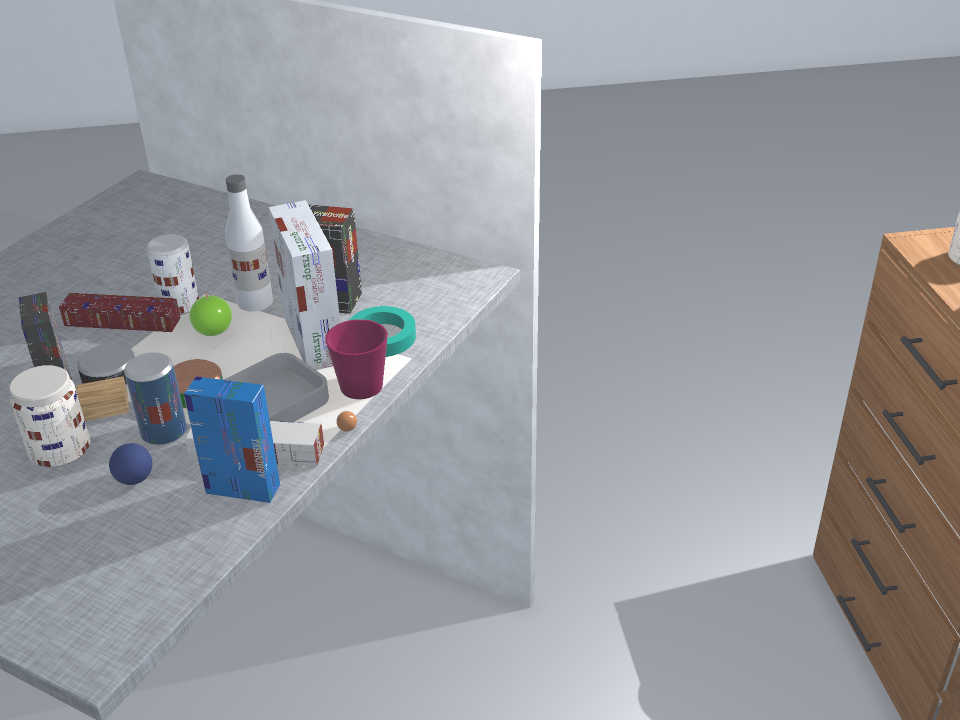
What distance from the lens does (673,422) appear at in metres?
3.054

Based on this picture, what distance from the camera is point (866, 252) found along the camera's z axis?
3.753 meters

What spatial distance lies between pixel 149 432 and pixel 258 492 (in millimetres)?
208

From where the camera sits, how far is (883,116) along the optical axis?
15.156 ft

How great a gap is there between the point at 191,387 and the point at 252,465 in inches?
5.13

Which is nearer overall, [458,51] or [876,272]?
[458,51]

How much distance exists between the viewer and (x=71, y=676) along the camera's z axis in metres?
1.282

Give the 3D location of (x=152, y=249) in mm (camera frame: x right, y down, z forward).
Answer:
(-528, -178, 1813)

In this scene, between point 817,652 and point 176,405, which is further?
point 817,652

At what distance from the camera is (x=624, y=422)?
3.058 meters

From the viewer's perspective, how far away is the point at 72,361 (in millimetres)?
1778

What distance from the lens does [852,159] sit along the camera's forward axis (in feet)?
14.138

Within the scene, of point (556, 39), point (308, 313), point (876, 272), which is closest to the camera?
point (308, 313)

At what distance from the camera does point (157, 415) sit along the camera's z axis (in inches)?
61.85

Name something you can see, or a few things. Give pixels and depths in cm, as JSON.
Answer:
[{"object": "block", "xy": [103, 398], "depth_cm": 164.7}]

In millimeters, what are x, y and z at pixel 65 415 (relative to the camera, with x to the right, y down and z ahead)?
(-566, 76, 1535)

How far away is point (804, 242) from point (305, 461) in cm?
267.8

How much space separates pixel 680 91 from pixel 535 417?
3.030m
